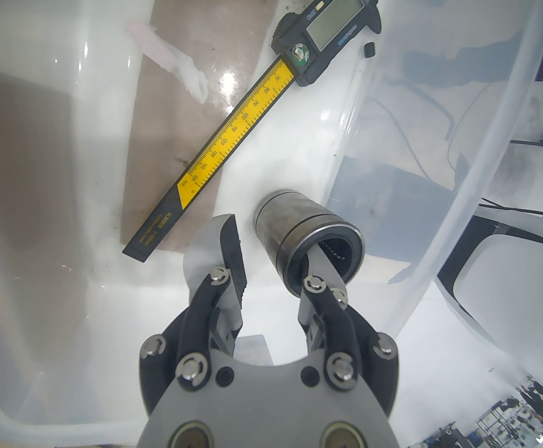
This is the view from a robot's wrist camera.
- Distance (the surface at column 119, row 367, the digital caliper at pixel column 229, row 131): 24.0 cm
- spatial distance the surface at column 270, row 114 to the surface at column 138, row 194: 10.3 cm
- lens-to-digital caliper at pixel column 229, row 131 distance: 12.5 cm
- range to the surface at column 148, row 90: 11.1 cm
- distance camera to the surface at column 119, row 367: 19.0 cm
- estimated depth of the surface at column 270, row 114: 13.5 cm
